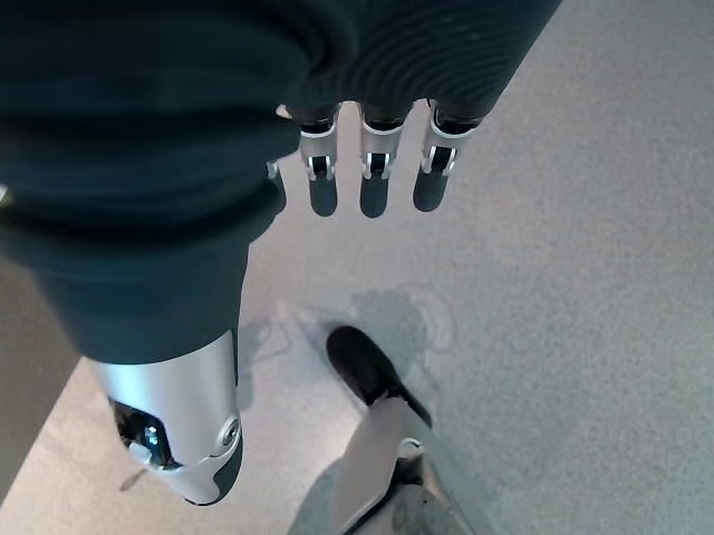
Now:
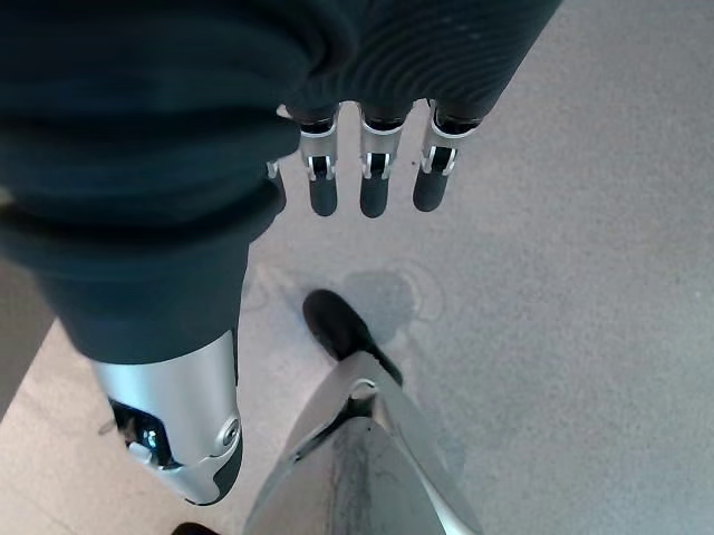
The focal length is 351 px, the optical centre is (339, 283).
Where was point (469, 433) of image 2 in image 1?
[504, 479]
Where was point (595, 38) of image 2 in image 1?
[610, 75]
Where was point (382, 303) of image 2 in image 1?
[406, 340]
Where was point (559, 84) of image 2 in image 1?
[576, 120]
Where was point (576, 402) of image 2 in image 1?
[617, 445]
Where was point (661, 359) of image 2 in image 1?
[703, 397]
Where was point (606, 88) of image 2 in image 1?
[624, 123]
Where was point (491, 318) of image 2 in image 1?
[521, 355]
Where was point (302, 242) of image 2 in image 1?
[325, 279]
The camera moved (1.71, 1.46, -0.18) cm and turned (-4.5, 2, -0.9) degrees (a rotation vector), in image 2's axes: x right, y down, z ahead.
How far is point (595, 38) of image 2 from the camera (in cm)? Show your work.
In image 1: (610, 75)
Lens distortion: small
Corrected for the turn = (610, 75) rotated by (4.5, -2, 0.9) degrees = (607, 47)
Disparity in x = 607 - 595 = 12 px
Pixels from centre = 607 - 339 = 268 px
Depth = (focal length * move right - pixels from centre * move ahead) / disparity = (351 * 1.71 - 268 * (-0.18)) / 12 = (600.21 - (-48.24)) / 12 = 648.45 / 12 = 54.0 cm
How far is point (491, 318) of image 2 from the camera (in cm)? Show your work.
In image 1: (521, 355)
Lens distortion: small
Corrected for the turn = (521, 355) rotated by (4.5, -2, 0.9) degrees = (503, 328)
Disparity in x = 503 - 491 = 12 px
Pixels from centre = 503 - 339 = 164 px
Depth = (focal length * move right - pixels from centre * move ahead) / disparity = (351 * 1.71 - 164 * (-0.18)) / 12 = (600.21 - (-29.52)) / 12 = 629.73 / 12 = 52.5 cm
